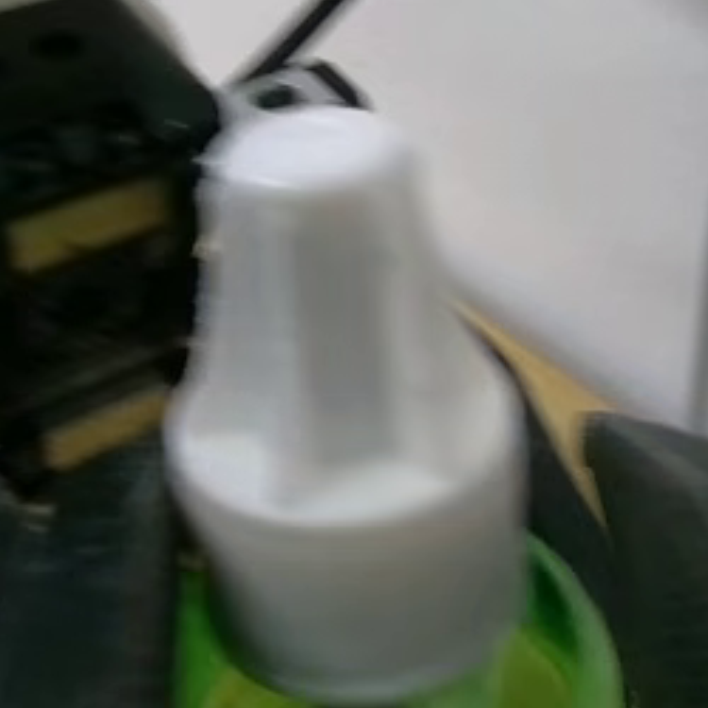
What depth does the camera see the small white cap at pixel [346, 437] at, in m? 0.075 metres.
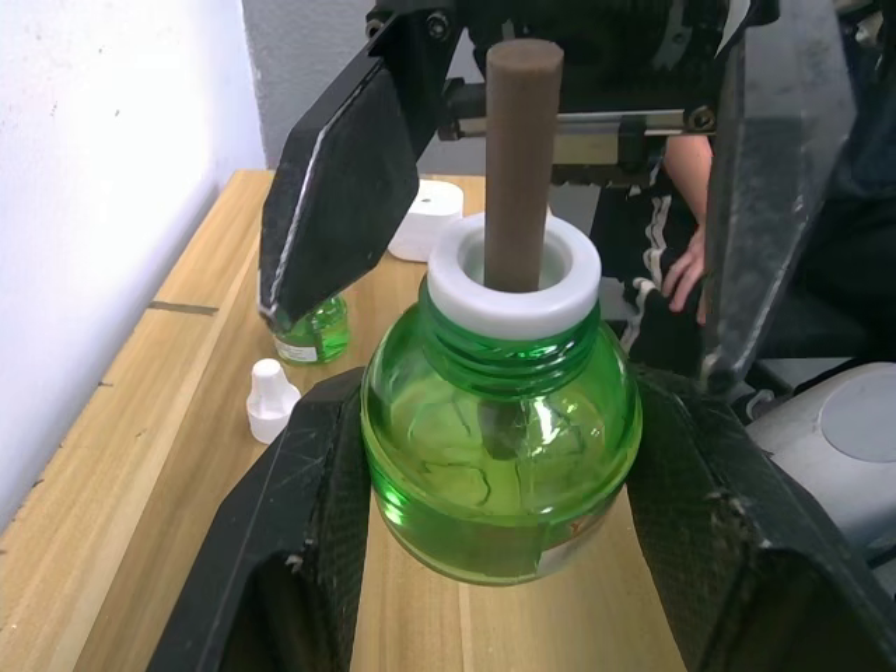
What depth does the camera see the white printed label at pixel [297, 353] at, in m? 0.312 metres.
